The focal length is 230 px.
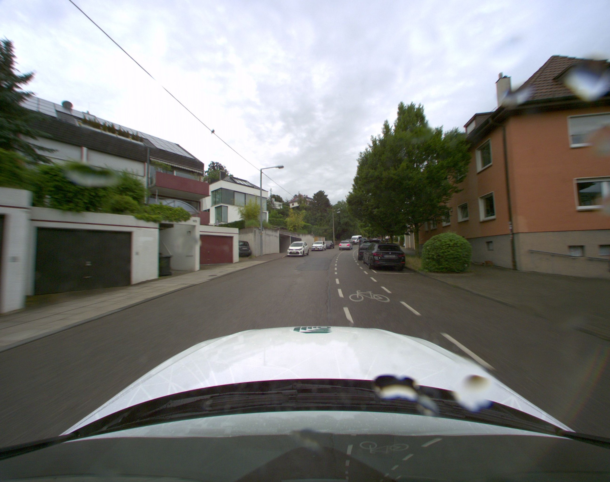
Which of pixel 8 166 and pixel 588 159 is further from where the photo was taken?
pixel 588 159

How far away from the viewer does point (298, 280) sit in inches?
349

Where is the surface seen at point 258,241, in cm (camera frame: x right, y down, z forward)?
(-493, 15, 2225)

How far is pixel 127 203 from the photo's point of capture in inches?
381

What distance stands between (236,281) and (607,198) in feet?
54.7

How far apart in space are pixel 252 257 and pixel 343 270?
38.3ft

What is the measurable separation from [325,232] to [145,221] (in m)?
70.8

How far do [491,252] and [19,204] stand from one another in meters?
18.6

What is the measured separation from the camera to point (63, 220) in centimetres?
773

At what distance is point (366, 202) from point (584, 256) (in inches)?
522

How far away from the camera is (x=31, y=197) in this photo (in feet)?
18.4

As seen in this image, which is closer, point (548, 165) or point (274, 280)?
point (274, 280)

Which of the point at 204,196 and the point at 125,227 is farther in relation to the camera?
the point at 204,196

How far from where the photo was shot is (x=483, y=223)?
13310 mm

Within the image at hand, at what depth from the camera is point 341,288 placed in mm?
7401

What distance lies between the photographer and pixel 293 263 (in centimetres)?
1604

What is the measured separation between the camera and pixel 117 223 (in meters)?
8.82

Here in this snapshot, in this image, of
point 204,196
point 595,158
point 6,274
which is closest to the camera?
point 6,274

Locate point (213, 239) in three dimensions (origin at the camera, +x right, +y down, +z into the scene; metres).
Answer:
(-6.98, 0.01, 16.65)

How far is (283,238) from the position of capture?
112ft

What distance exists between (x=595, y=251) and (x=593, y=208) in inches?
75.4

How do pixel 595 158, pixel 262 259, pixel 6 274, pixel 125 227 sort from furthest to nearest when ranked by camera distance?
pixel 262 259, pixel 595 158, pixel 125 227, pixel 6 274

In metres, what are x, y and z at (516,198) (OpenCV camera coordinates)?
(9.73, -1.88, 10.72)
